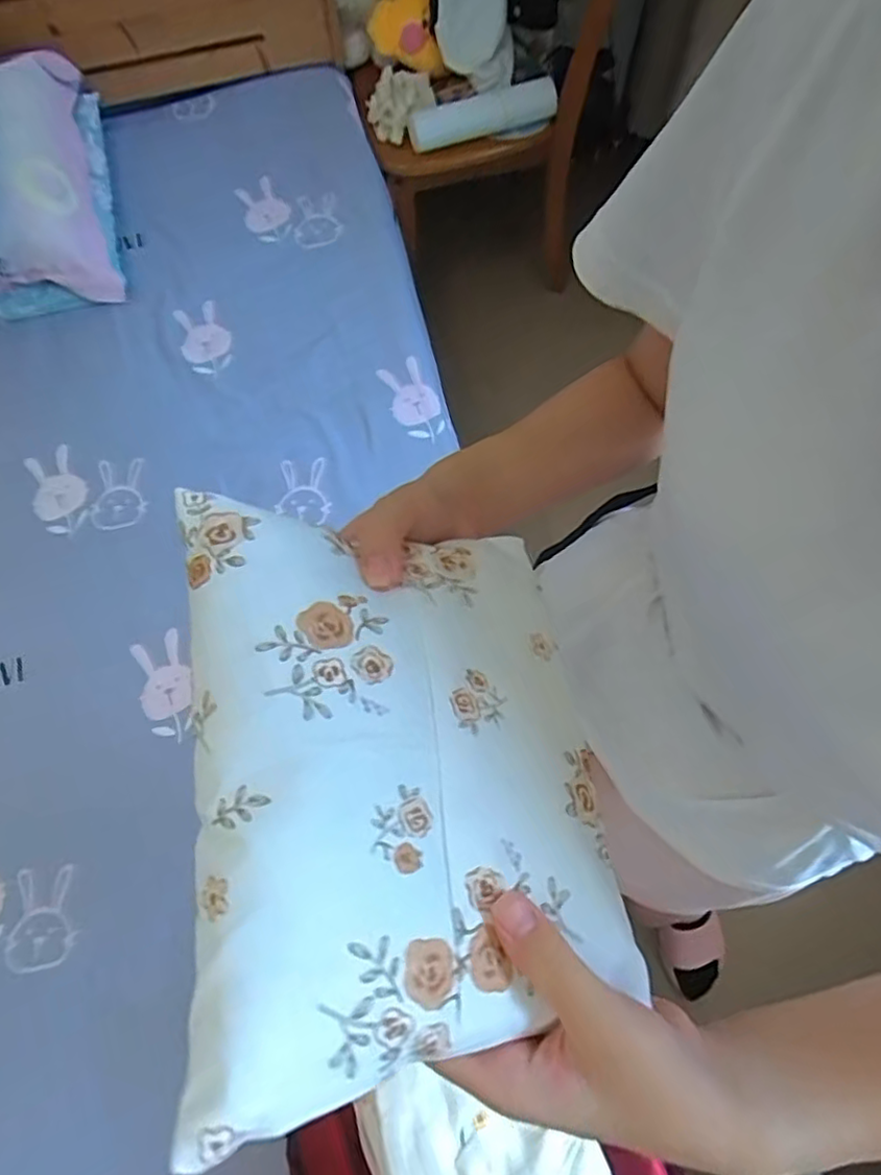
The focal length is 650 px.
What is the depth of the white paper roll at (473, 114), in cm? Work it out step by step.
Opposite edges: (409, 134), (557, 98)
Real size ~ 29.4 cm
Size in pixels = sqrt((557 - 409)**2 + (134 - 98)**2) = 152 px
Distance = focal length * real size / size in pixels = 650 * 29.4 / 152 = 125.7 cm
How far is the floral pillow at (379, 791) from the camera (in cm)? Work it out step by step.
Opposite edges: (201, 493), (201, 1174)
Real size ~ 28.5 cm
Size in pixels = 1174 - 493 = 681 px
Distance = focal length * real size / size in pixels = 650 * 28.5 / 681 = 27.2 cm
